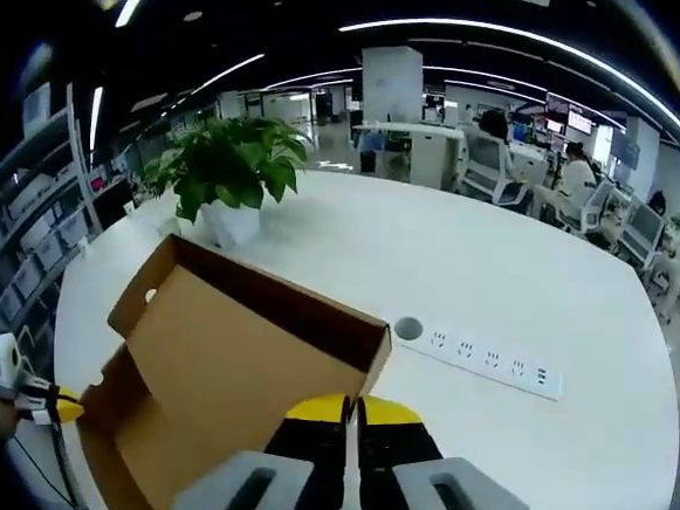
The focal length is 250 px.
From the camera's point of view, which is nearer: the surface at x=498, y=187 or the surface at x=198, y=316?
the surface at x=198, y=316
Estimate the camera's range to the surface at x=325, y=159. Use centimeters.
439 centimeters
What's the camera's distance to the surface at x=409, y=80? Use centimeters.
393 centimeters
